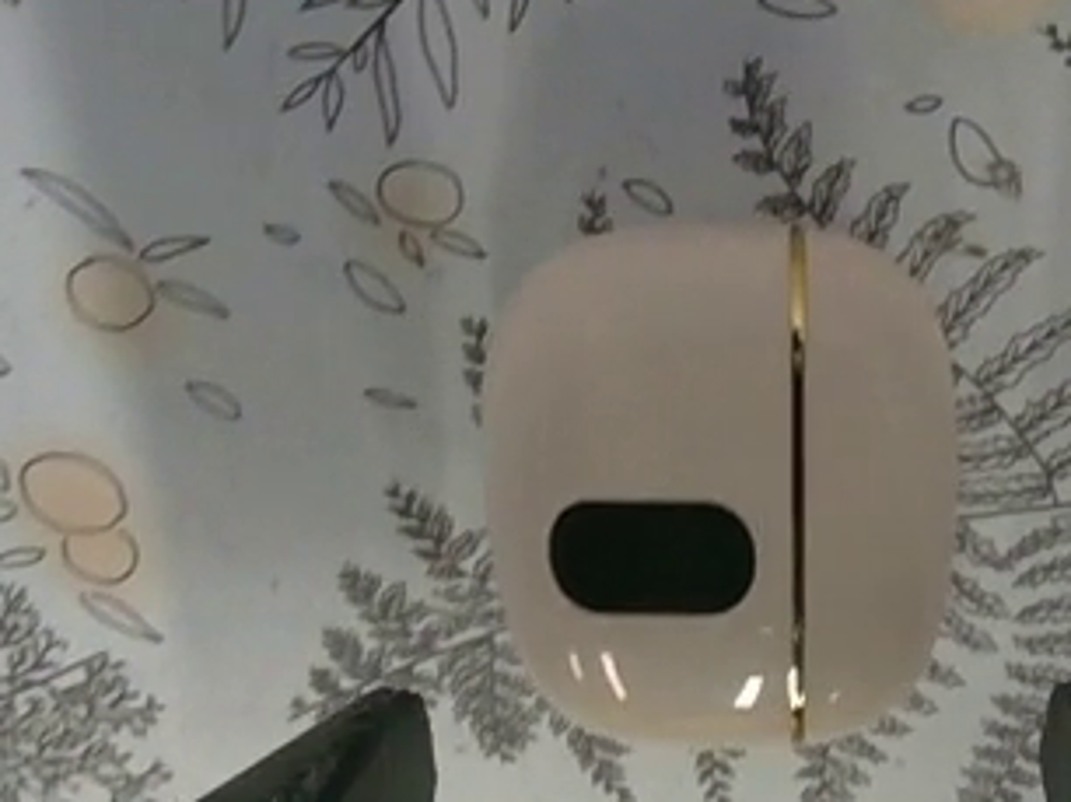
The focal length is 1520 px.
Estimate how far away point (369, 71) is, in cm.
14.2
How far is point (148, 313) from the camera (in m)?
0.153
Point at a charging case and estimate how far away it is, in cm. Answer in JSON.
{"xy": [722, 534], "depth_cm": 13.7}
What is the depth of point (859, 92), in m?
0.142
